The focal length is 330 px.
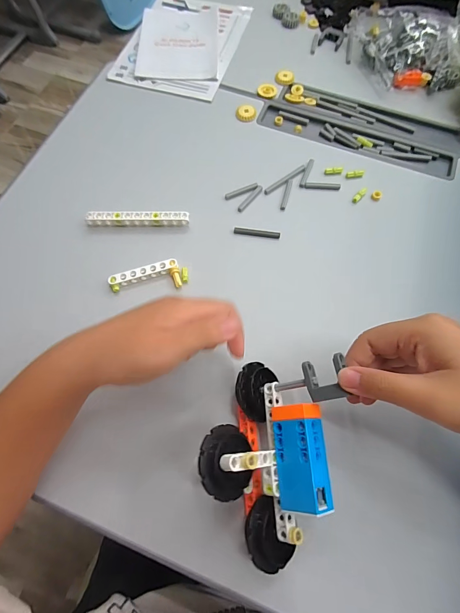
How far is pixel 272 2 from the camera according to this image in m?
0.491

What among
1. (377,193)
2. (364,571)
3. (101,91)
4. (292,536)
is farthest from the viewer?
(101,91)

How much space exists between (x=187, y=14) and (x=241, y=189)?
316 mm

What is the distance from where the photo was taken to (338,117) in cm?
41.5

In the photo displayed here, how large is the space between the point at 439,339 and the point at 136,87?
1.474 ft

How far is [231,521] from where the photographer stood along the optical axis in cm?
26.5

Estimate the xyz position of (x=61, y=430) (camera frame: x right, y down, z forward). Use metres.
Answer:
(-0.123, 0.091, 0.242)

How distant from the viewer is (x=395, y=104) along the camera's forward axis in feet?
1.389

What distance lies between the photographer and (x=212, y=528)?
0.263m

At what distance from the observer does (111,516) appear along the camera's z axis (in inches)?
10.36

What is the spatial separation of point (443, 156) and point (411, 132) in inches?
2.00

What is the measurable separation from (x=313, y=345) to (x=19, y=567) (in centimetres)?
91.2

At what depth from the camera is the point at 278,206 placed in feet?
1.201

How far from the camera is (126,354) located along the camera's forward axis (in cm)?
20.3

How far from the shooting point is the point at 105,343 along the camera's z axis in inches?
8.07

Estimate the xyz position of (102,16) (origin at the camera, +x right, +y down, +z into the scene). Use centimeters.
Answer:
(-51.8, -117.8, 134.1)

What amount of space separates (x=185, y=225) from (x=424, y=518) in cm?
34.3

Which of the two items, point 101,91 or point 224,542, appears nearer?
point 224,542

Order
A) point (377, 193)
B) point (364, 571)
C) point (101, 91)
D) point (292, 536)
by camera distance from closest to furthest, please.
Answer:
point (292, 536), point (364, 571), point (377, 193), point (101, 91)

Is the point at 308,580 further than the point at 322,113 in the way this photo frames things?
No

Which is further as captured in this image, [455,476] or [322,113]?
[322,113]

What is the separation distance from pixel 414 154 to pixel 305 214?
0.164m

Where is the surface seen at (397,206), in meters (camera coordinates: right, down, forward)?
(0.185, -0.111, 0.366)
